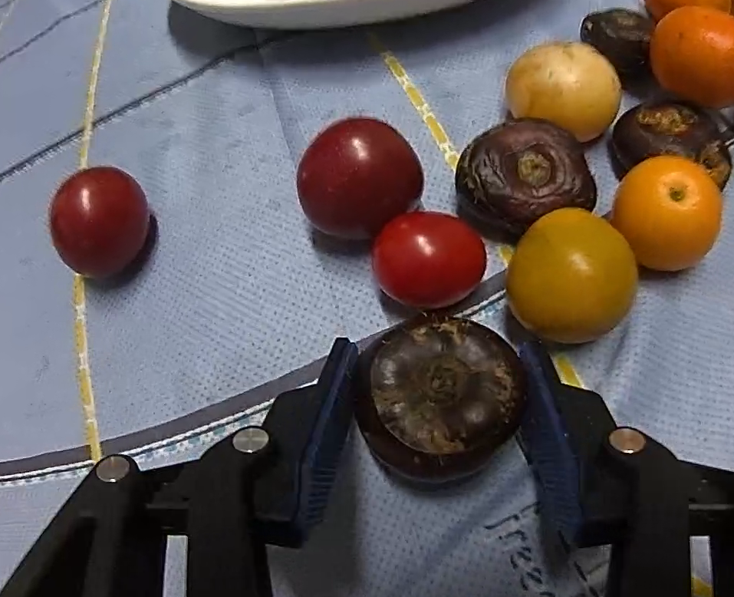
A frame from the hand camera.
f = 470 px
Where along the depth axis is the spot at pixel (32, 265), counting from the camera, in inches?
7.0 inches
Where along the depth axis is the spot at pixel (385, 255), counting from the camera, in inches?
5.0 inches
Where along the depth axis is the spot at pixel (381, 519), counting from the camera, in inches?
4.7 inches
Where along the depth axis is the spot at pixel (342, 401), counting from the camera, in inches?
4.2 inches
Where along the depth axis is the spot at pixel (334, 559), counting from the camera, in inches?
4.6 inches
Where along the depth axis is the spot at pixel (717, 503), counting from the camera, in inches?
2.3 inches
